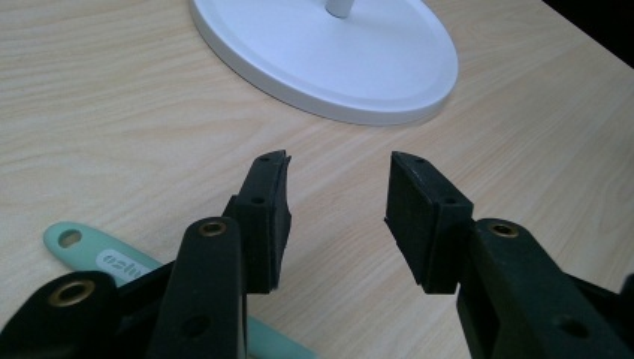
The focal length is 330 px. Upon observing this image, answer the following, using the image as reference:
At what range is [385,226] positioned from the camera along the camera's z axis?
16.7 cm

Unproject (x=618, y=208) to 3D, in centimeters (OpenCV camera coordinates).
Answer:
(22.5, 2.1, 24.0)

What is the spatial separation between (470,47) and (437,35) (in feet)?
0.182

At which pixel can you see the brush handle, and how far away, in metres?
[96,259], 0.113 metres

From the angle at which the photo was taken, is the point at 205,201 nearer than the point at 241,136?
Yes

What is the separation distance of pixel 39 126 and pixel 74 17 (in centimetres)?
7.9

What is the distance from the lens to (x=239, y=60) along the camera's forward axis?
187mm

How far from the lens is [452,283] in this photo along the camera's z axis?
0.267 feet

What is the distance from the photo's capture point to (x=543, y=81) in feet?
1.045

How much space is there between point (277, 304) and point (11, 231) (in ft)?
0.329

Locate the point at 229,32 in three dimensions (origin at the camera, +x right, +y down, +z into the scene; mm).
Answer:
(-53, -89, 194)

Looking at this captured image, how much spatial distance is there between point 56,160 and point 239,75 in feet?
0.334

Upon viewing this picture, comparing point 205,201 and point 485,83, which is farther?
point 485,83

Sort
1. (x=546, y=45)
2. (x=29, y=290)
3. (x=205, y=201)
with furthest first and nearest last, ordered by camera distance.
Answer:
(x=546, y=45)
(x=205, y=201)
(x=29, y=290)

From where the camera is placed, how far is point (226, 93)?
0.600 feet

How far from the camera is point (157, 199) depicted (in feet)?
0.454

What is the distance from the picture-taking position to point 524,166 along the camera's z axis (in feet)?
0.762

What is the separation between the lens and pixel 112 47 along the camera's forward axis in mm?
176
